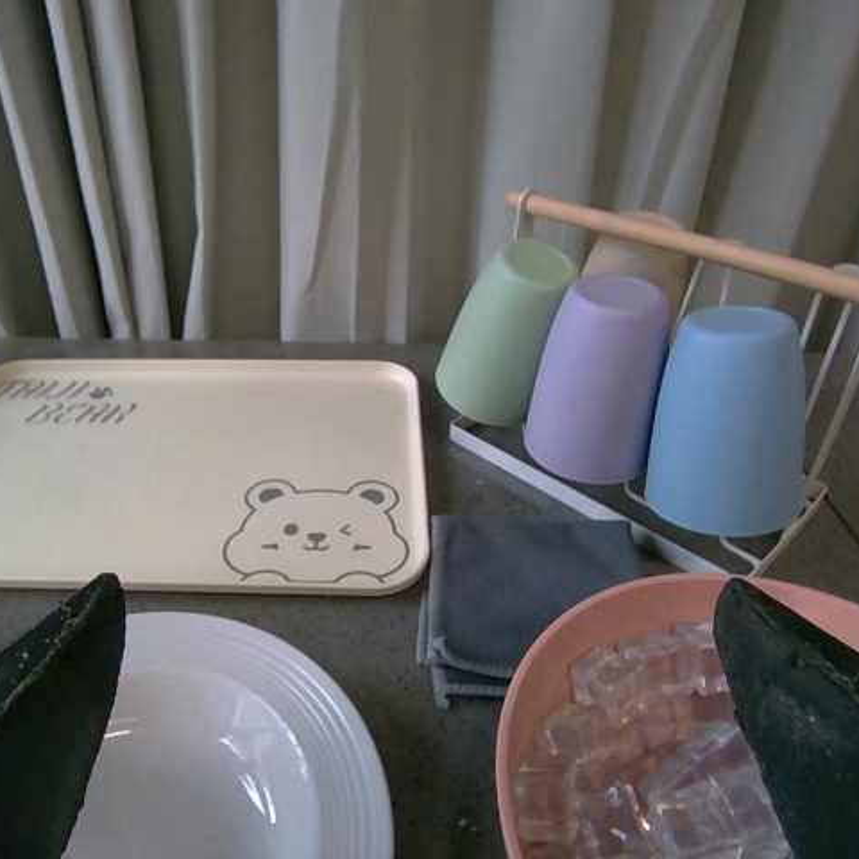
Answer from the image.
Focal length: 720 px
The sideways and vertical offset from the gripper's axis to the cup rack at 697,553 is 19 centimetres to the right and 20 centimetres down.
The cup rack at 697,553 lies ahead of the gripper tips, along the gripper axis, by 26 centimetres.
